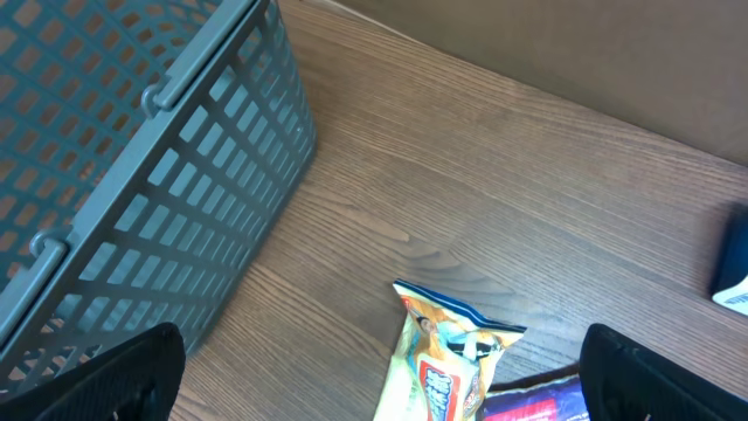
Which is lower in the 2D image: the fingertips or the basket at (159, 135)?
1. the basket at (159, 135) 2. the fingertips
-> 2
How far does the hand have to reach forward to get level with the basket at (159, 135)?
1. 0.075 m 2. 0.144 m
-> 2
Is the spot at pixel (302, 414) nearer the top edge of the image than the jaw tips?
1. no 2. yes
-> 1
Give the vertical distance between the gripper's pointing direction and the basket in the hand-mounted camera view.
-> 0.016 m up
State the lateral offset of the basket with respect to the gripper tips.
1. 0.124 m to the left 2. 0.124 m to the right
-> 1
